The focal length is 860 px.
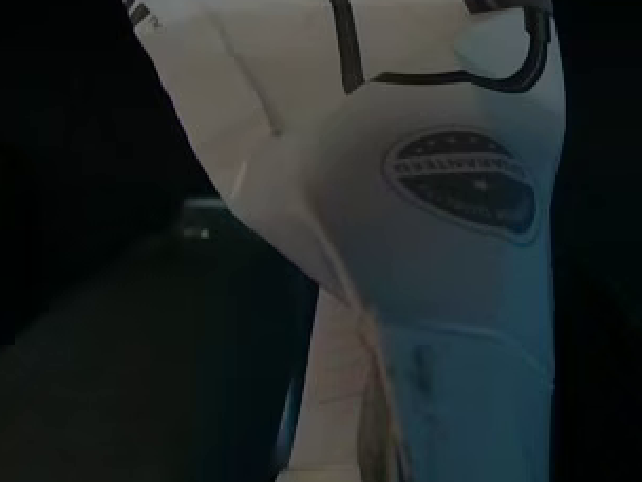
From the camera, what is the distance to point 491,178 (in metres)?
0.078

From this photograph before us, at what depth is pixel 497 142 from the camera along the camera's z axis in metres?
0.082

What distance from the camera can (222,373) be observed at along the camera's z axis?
88 millimetres

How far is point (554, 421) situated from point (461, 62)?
0.043 meters

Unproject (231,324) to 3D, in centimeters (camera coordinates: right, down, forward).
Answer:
(-0.9, 0.8, 9.0)

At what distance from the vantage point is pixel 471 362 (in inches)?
2.69

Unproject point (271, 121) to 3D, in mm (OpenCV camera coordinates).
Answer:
(-6, -14, 103)

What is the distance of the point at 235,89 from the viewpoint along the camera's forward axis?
107mm

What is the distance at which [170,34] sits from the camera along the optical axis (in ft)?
0.369

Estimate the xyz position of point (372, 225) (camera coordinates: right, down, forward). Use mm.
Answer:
(5, -2, 75)

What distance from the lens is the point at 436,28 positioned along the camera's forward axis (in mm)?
102

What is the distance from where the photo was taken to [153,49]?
0.113m

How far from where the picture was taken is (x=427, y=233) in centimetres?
7.4
